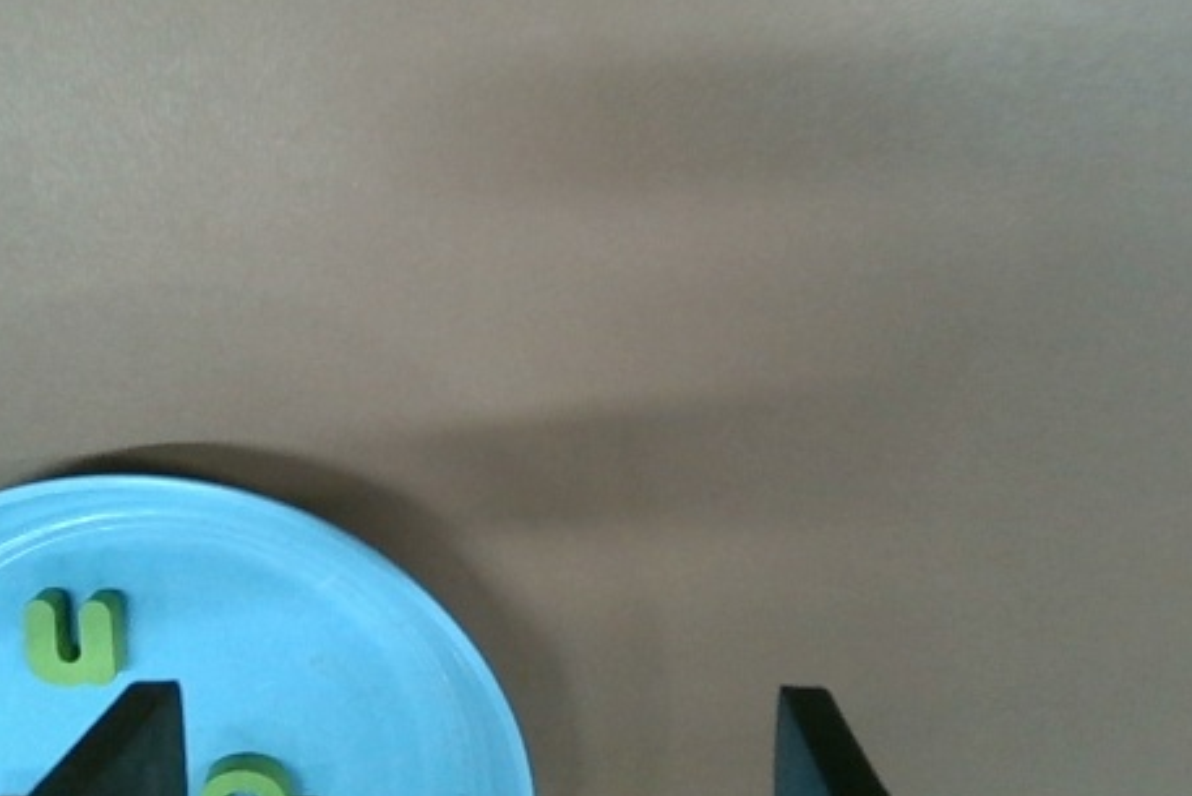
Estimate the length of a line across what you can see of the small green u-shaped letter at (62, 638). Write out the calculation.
True size: about 2.4 cm
Edge pixels: (27, 638), (123, 638)
Size in the image = 123 - 27 = 96 px
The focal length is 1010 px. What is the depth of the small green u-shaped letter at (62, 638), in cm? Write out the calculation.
Distance = focal length * true size / size in the image = 1010 * 2.4 / 96 = 25.2 cm
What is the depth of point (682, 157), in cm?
25.5
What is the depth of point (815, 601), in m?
0.287
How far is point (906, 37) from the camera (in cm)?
25.2
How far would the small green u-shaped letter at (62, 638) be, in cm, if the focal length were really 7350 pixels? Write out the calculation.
Distance = focal length * true size / size in the image = 7350 * 2.4 / 96 = 183.8 cm
